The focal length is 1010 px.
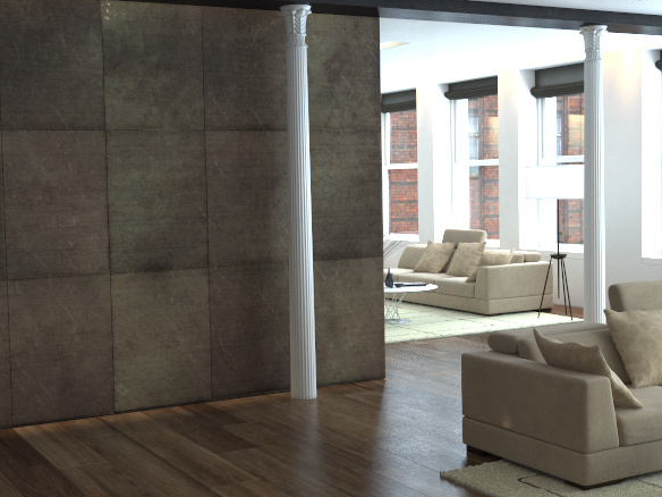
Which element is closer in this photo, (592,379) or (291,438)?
(592,379)

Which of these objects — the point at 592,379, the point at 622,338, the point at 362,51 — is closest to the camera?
the point at 592,379

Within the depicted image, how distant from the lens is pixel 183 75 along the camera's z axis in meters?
7.19

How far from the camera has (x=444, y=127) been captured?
14.9m

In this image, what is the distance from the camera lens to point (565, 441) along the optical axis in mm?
5254

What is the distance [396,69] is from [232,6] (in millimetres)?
5746

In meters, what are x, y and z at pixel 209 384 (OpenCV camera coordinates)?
(-0.90, 1.00, 7.41)

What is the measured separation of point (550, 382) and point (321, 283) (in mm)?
2846

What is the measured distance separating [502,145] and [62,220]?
795 cm

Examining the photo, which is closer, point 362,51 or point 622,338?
point 622,338

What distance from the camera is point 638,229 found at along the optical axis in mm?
11583

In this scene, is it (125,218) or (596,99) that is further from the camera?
(596,99)

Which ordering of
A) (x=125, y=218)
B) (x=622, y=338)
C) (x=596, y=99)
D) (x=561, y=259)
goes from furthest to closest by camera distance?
1. (x=561, y=259)
2. (x=596, y=99)
3. (x=125, y=218)
4. (x=622, y=338)

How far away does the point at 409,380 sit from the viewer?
8.13 m

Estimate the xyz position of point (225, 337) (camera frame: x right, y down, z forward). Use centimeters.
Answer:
(-79, 66, 746)

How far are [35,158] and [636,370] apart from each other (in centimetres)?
404

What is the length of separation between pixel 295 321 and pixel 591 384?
9.19ft

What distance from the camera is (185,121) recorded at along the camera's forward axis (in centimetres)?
721

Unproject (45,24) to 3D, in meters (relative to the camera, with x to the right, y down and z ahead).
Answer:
(-1.92, -1.51, 6.66)

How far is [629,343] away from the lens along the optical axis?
19.5 feet

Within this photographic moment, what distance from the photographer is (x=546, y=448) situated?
537 cm

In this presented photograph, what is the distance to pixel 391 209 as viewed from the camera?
16412mm

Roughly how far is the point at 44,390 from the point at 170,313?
104 centimetres
